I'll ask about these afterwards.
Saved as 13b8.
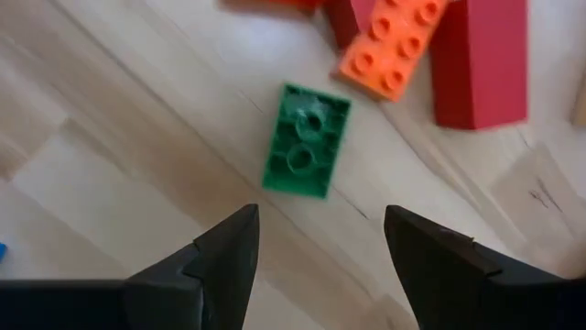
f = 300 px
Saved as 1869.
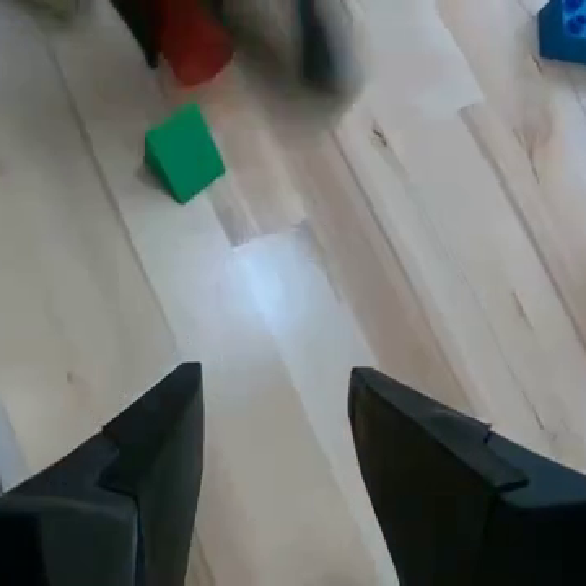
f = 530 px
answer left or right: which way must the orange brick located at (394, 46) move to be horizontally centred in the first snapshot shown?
Left.

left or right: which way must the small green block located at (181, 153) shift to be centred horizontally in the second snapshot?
Right.

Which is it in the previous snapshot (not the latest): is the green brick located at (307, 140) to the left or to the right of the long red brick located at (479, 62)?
Left.

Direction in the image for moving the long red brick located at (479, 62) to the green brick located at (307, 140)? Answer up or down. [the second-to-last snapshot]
Down.

